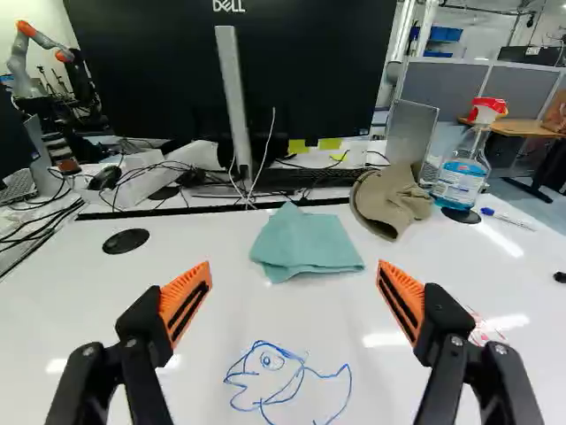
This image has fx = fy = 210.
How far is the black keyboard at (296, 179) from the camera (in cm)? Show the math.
Physical span ≈ 30.9 cm
Edges: (258, 179), (356, 179)
Apparent span = 356 - 258 = 98 px
Depth = focal length · physical span / apparent span = 210 · 30.9 / 98 = 66.2 cm
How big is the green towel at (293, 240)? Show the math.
Physical span ≈ 20.7 cm
Edges: (252, 247), (346, 232)
Apparent span = √((346 - 252)² + (247 - 232)²) = 95 px
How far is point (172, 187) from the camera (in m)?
0.66
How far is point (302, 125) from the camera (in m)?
0.62
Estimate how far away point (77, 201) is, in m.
0.59
